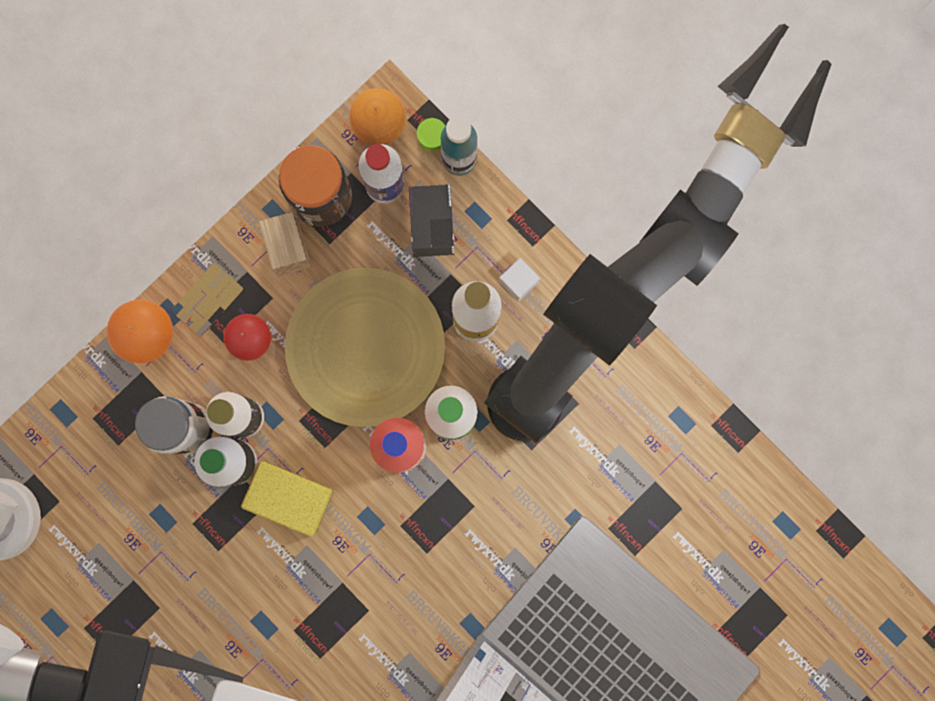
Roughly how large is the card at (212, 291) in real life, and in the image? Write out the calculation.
Real span ≈ 8.6 cm
Opposite edges: (185, 323), (228, 275)
Span in the image = √((228 − 185)² + (323 − 275)²) = 64 px
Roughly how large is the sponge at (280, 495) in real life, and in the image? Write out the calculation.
Real span ≈ 10.1 cm
Opposite edges: (251, 483), (324, 514)
Span in the image = √((324 − 251)² + (514 − 483)²) = 79 px
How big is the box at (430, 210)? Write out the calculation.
Real span ≈ 9.1 cm
Opposite edges: (429, 185), (433, 255)
Span in the image = √((433 − 429)² + (255 − 185)²) = 70 px
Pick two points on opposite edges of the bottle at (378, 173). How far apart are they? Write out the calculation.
Real span ≈ 5.2 cm
Opposite edges: (362, 178), (402, 168)
Span in the image = √((402 − 362)² + (178 − 168)²) = 41 px
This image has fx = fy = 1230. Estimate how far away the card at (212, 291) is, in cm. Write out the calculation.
Distance from the camera = focal length × real span ÷ span in the image = 1230 × 8.6 ÷ 64 = 165.3 cm
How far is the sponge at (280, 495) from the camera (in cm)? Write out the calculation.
Distance from the camera = focal length × real span ÷ span in the image = 1230 × 10.1 ÷ 79 = 157.3 cm
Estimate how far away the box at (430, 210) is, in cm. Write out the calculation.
Distance from the camera = focal length × real span ÷ span in the image = 1230 × 9.1 ÷ 70 = 159.9 cm
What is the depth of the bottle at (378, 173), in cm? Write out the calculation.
Distance from the camera = focal length × real span ÷ span in the image = 1230 × 5.2 ÷ 41 = 156.0 cm
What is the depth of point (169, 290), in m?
1.635
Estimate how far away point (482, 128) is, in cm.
248.4
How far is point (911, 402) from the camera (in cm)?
243.1
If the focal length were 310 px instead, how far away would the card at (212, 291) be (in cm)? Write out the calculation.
Distance from the camera = focal length × real span ÷ span in the image = 310 × 8.6 ÷ 64 = 41.7 cm
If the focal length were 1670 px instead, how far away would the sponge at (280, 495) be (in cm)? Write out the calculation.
Distance from the camera = focal length × real span ÷ span in the image = 1670 × 10.1 ÷ 79 = 213.5 cm
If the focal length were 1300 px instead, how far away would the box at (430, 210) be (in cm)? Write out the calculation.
Distance from the camera = focal length × real span ÷ span in the image = 1300 × 9.1 ÷ 70 = 169.0 cm
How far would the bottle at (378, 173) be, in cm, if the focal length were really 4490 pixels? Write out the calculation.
Distance from the camera = focal length × real span ÷ span in the image = 4490 × 5.2 ÷ 41 = 569.5 cm
